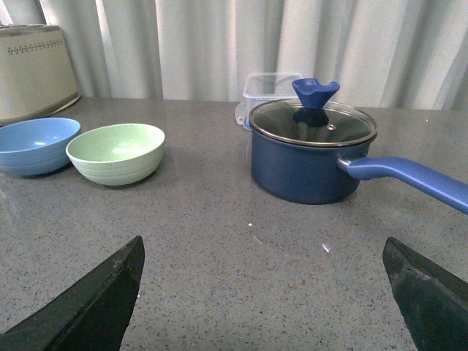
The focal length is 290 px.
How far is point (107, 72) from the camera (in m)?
0.773
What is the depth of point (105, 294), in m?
0.075
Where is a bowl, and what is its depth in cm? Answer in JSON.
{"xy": [115, 153], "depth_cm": 46.3}
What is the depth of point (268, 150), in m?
0.363
